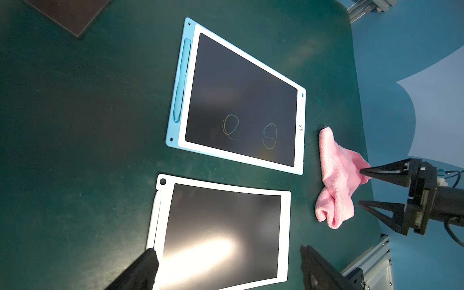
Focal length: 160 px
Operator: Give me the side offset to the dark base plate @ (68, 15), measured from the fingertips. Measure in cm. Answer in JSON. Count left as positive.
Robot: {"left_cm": 17.8}
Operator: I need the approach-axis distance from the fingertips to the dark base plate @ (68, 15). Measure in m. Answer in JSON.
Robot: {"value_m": 0.158}
